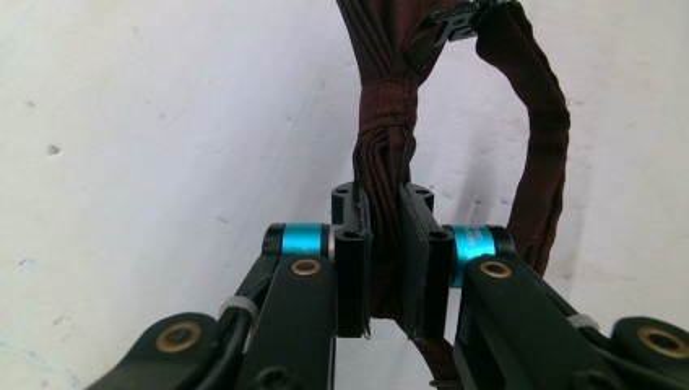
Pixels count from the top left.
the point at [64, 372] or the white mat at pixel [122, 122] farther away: white mat at pixel [122, 122]
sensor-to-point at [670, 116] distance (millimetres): 201
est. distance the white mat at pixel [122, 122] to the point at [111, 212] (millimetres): 51
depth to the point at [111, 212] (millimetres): 181
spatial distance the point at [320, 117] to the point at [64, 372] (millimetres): 174
